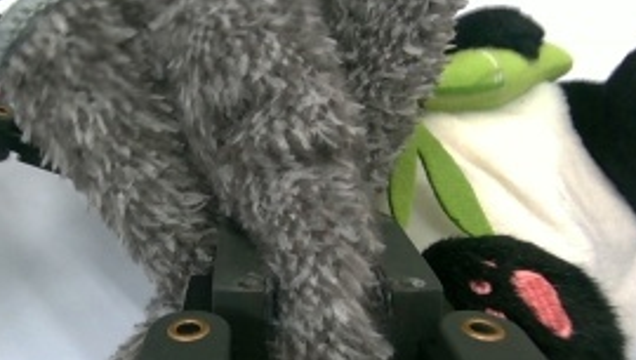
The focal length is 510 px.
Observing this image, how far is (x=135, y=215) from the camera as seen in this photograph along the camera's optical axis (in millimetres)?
94

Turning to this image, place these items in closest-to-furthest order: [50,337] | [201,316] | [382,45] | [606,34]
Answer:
[201,316] → [382,45] → [50,337] → [606,34]

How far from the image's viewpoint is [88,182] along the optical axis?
95mm

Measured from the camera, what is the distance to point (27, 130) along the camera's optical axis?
0.311 feet

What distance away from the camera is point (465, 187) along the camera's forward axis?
0.14m

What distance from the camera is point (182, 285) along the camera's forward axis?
96mm

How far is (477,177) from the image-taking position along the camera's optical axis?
142 millimetres

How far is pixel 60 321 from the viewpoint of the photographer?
24.2 cm

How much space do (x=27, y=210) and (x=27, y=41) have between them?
23.3 cm

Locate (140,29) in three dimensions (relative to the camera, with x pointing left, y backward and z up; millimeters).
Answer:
(34, -97, 29)

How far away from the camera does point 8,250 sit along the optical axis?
0.887 ft

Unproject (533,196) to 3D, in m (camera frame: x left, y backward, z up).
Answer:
(-0.055, -0.140, -0.005)

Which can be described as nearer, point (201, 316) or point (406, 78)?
point (201, 316)

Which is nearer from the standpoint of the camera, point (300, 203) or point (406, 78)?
point (300, 203)

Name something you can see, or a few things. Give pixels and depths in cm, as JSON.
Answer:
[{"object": "cloth", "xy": [236, 114], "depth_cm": 9.2}]

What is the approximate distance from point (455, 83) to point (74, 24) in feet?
0.31
